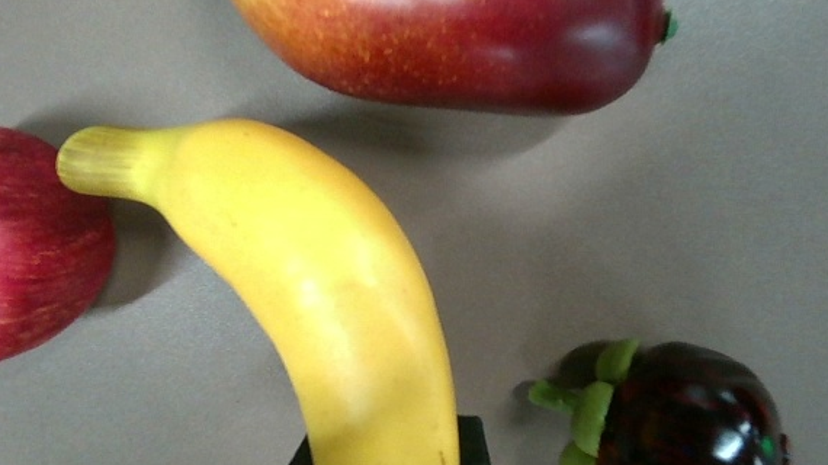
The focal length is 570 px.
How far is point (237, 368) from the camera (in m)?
0.20
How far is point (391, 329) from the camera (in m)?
0.12
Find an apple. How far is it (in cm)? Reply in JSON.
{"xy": [22, 249], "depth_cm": 14.2}
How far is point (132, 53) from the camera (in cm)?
18.4
